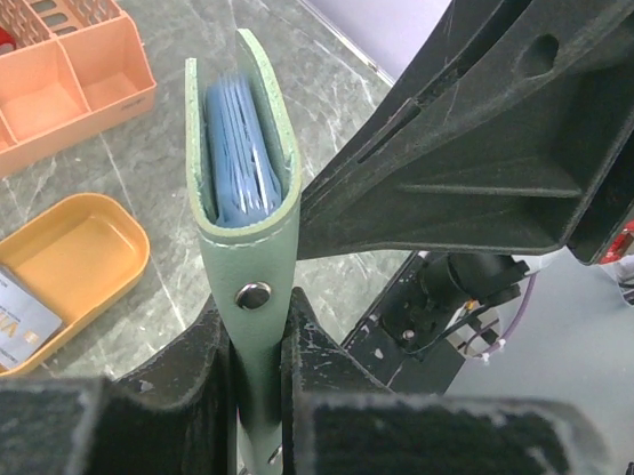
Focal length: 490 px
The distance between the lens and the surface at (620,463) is 64.0cm.
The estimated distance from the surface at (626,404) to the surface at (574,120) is 71.1cm.
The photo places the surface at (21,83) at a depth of 47.9cm.
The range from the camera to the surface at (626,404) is 68.5cm.
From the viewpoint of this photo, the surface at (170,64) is 61.7cm away.
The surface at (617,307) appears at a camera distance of 75.7cm.
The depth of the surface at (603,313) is 74.1cm.
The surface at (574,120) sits 12.3cm from the camera.
